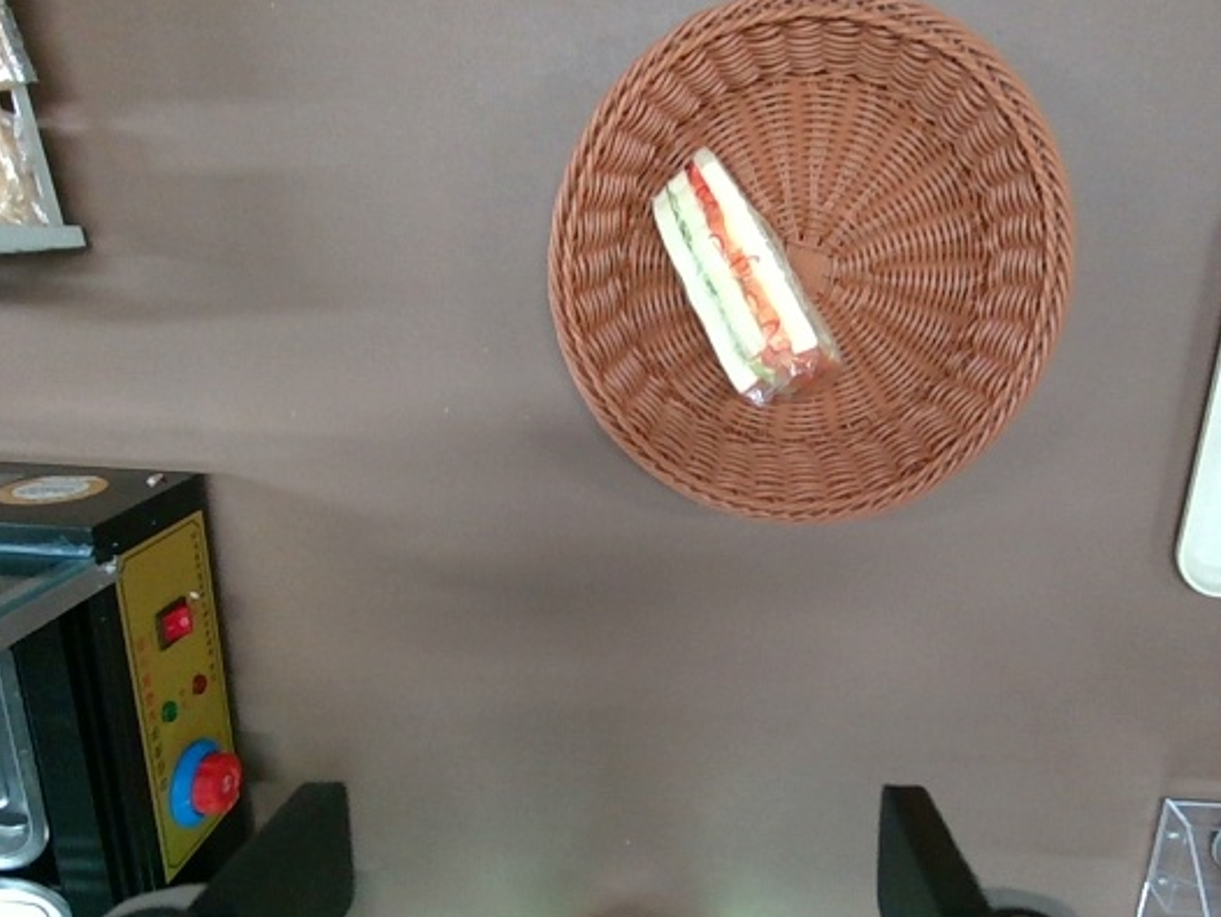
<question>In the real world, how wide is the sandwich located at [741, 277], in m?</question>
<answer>Roughly 0.054 m.</answer>
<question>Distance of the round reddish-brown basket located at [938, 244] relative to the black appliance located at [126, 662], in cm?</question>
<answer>54.5 cm</answer>
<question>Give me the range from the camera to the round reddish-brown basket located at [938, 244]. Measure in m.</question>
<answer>0.534 m or so.</answer>
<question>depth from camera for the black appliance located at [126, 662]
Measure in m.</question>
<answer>That's 0.535 m.</answer>
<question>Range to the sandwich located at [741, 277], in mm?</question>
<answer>Maybe 468 mm.</answer>
